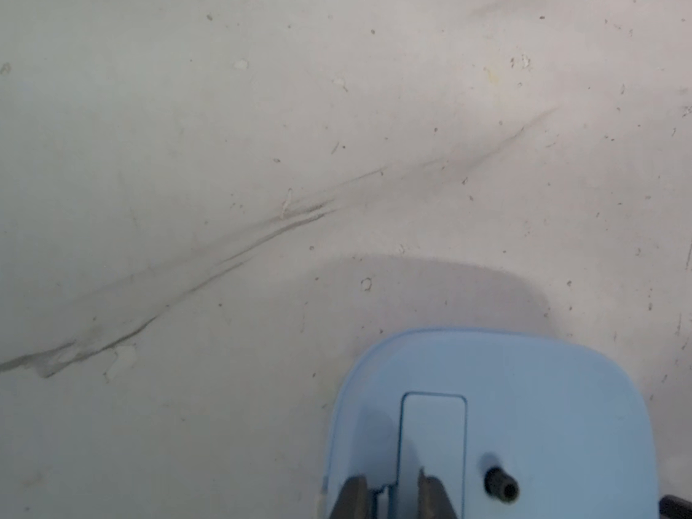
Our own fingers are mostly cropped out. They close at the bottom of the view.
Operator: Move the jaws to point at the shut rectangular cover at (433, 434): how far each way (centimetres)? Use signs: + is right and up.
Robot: (0.9, 0.8)
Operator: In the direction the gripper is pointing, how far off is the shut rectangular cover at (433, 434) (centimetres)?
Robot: 1.1
